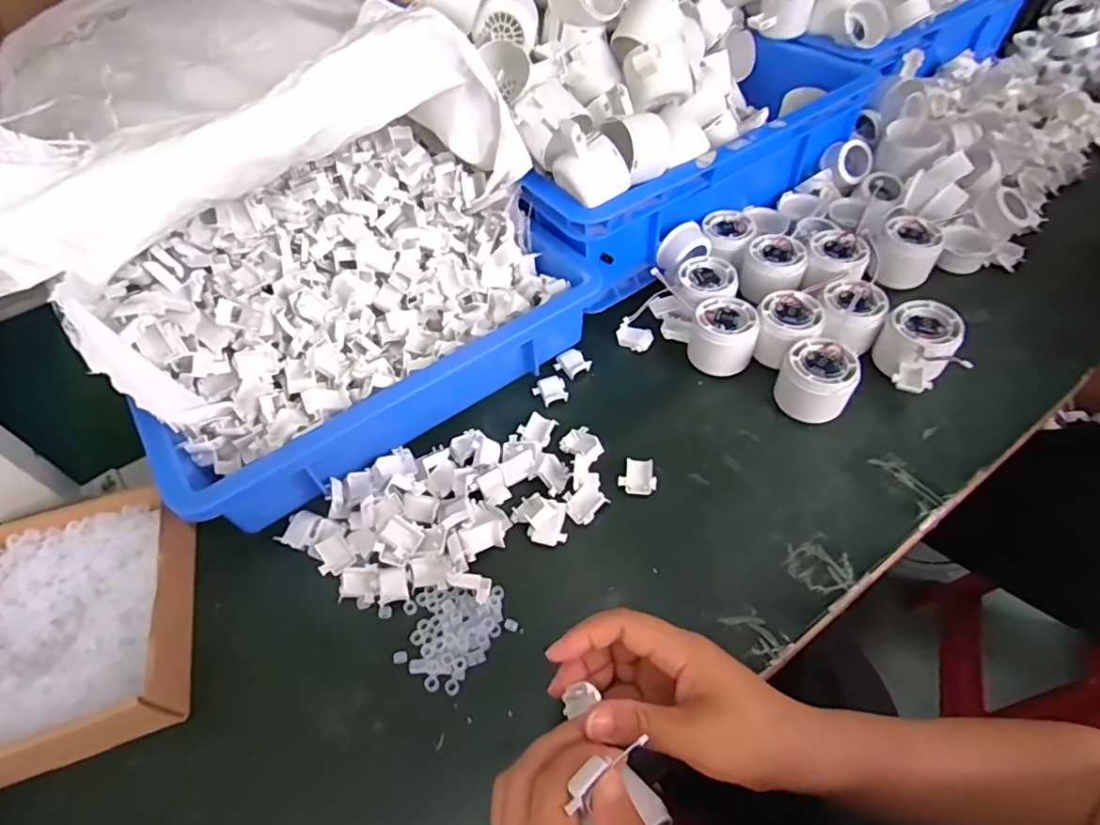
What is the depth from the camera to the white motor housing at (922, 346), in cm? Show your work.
Opposite edges: (873, 363), (972, 363)
Physical size parallel to the image plane: about 8.7 cm
Apparent size = 972 - 873 = 99 px
Focal length: about 580 px
Distance = focal length * physical size / apparent size = 580 * 8.7 / 99 = 51.0 cm
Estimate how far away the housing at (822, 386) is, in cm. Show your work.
Opposite edges: (775, 380), (860, 380)
Physical size parallel to the image plane: about 7.2 cm
Apparent size = 860 - 775 = 85 px
Distance = focal length * physical size / apparent size = 580 * 7.2 / 85 = 49.1 cm
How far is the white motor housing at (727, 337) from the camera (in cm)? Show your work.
Opposite edges: (723, 297), (723, 377)
Physical size parallel to the image plane: about 7.4 cm
Apparent size = 377 - 297 = 80 px
Distance = focal length * physical size / apparent size = 580 * 7.4 / 80 = 53.6 cm
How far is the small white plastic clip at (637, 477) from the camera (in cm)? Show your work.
Opposite edges: (618, 478), (657, 478)
Physical size parallel to the image plane: about 3.2 cm
Apparent size = 657 - 618 = 39 px
Distance = focal length * physical size / apparent size = 580 * 3.2 / 39 = 47.6 cm
